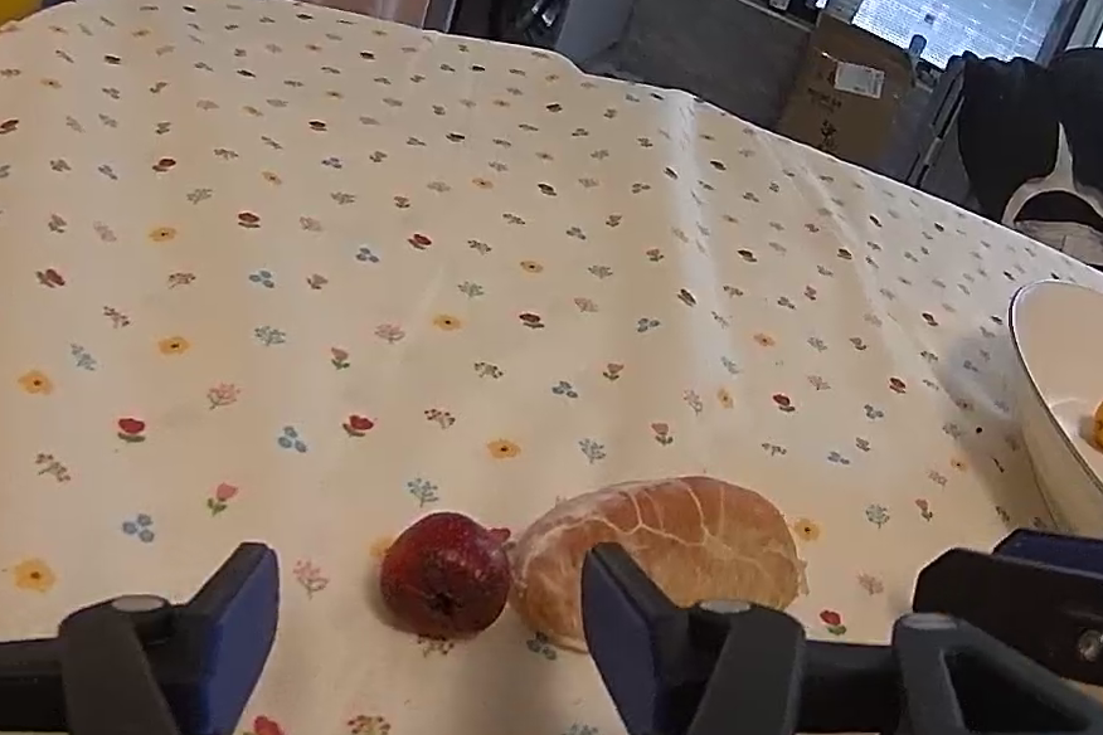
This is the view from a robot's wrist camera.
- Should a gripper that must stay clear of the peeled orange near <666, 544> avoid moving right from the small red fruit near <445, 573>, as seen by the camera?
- Yes.
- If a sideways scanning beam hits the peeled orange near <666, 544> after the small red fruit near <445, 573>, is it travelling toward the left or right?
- Right.
